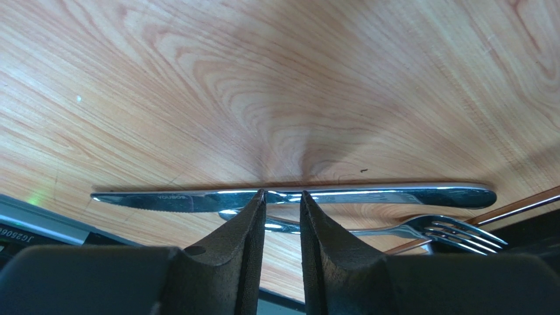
<question>Using depth, how far is the surface at (229, 118) from the surface at (224, 75) in cm?</question>
<answer>2.1 centimetres</answer>
<question>how much farther is the surface at (105, 210) compared to the surface at (532, 120)
Report lengths in cm.</question>
<answer>7.5 centimetres</answer>
<question>Camera distance of the surface at (345, 140) in cm?</question>
<answer>12.8 centimetres</answer>
<question>How far does the surface at (229, 118) lie from the point of view of this shot in cm?</question>
<answer>12.3 centimetres</answer>
<question>Between the surface at (183, 223) and the surface at (224, 75), what's closest to the camera?</question>
<answer>the surface at (224, 75)</answer>
<question>How far is the surface at (105, 210) away from the surface at (345, 140) in cm?</question>
<answer>16.5 centimetres</answer>
<question>What is the distance between the camera and the surface at (107, 193) in cm?</question>
<answer>17.2 centimetres</answer>
